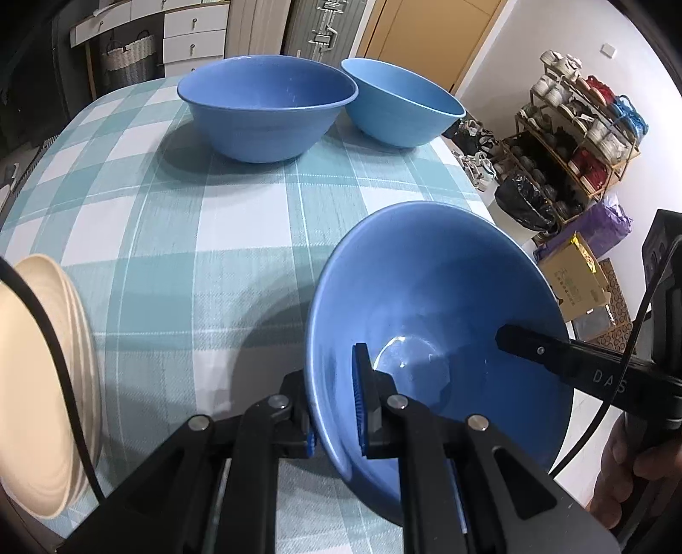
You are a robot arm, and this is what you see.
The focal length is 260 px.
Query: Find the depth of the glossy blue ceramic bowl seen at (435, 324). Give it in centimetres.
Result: 17.1 centimetres
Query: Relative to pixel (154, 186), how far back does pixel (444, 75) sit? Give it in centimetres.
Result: 134.7 centimetres
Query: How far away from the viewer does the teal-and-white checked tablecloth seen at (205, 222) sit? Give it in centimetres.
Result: 19.2 centimetres
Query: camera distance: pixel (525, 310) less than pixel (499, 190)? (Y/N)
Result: Y
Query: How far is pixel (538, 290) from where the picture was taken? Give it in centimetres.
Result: 13.7 centimetres
